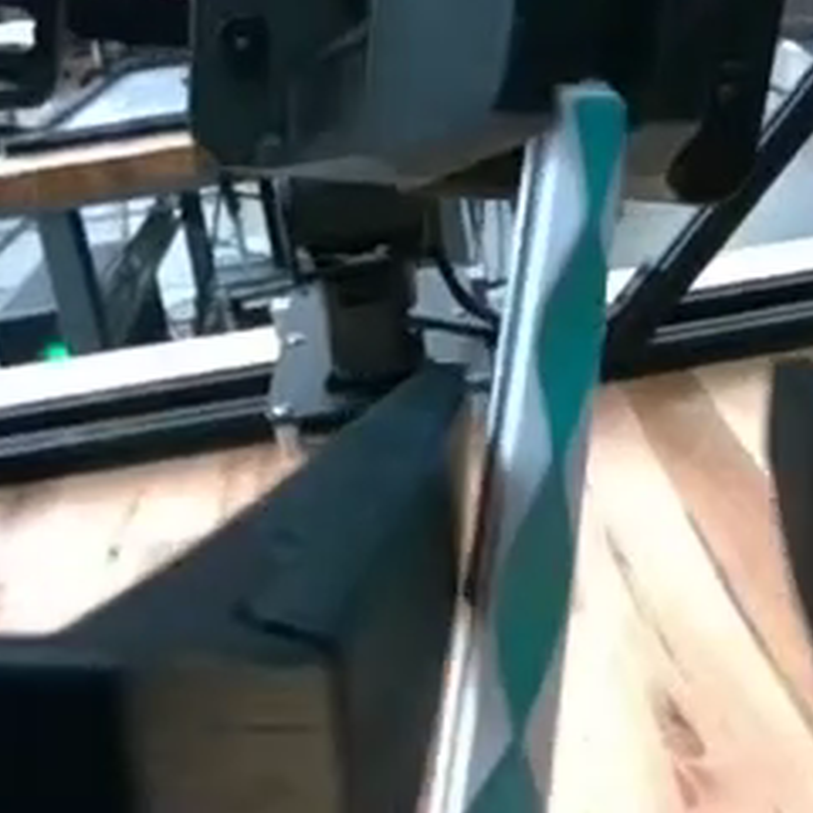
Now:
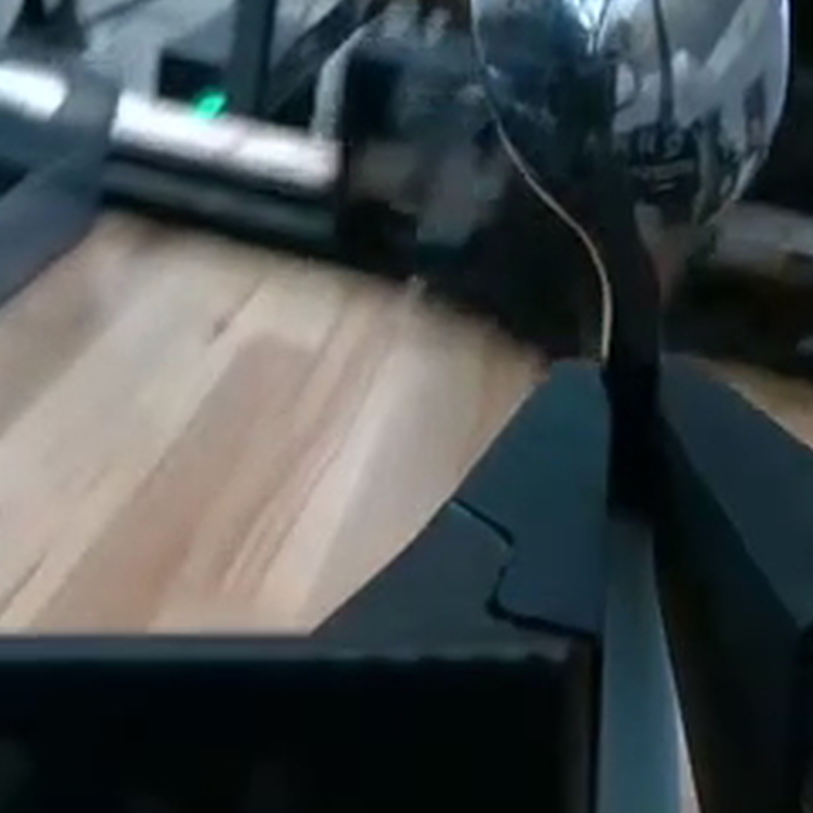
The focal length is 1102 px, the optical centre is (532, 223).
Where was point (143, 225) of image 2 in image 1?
[6, 492]
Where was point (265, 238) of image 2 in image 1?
[132, 454]
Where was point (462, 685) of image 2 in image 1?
on the gripper
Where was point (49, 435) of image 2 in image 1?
out of view
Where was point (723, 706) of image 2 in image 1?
on the gripper
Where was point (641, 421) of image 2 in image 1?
on the gripper
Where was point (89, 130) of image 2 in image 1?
out of view
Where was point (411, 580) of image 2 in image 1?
on the gripper
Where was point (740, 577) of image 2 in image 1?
on the gripper
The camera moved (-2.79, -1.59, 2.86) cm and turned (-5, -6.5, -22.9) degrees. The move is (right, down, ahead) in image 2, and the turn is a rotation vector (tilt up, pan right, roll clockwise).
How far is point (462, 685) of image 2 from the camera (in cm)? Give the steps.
In image 1: it moves with the camera, so can't triangulate
Estimated depth ≈ 3.4 cm
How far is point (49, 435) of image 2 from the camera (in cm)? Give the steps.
In image 1: out of view, so can't triangulate
Estimated depth ≈ 43.0 cm
